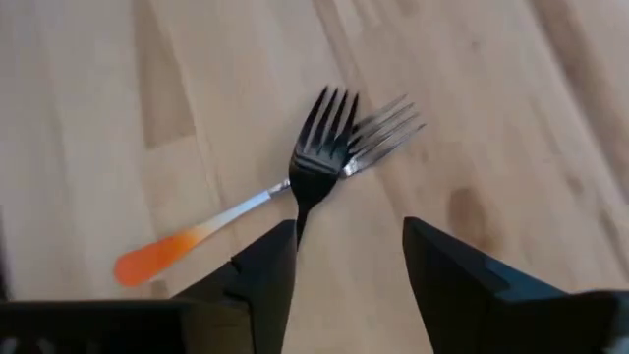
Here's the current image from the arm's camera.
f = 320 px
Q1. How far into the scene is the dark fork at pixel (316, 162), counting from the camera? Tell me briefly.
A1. Around 15 cm.

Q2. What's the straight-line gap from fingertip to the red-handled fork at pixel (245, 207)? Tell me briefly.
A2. About 7 cm straight-line.

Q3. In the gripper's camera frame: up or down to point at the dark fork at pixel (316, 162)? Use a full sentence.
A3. It has to go up to point at the dark fork at pixel (316, 162).

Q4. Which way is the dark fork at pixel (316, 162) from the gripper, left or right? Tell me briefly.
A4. Looks like left.

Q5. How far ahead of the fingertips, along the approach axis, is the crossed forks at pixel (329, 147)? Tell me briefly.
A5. That'd be 5 cm.

